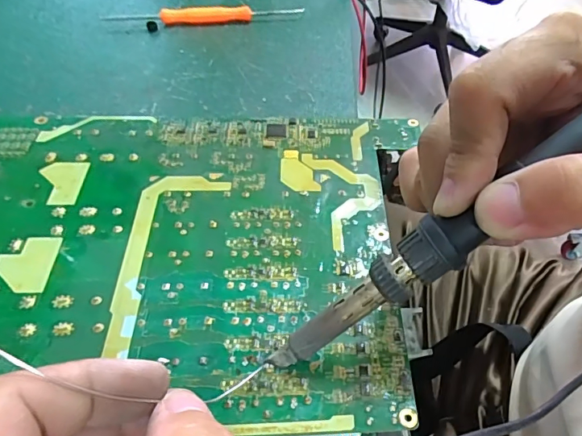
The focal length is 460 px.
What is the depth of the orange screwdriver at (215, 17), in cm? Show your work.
Edges: (101, 20), (305, 9)
Physical span parallel to the image plane ≈ 18.3 cm
Span in the image = √((305 - 101)² + (20 - 9)²) = 204 px
Distance from the camera = focal length · physical span / span in the image = 460 · 18.3 / 204 = 41.3 cm
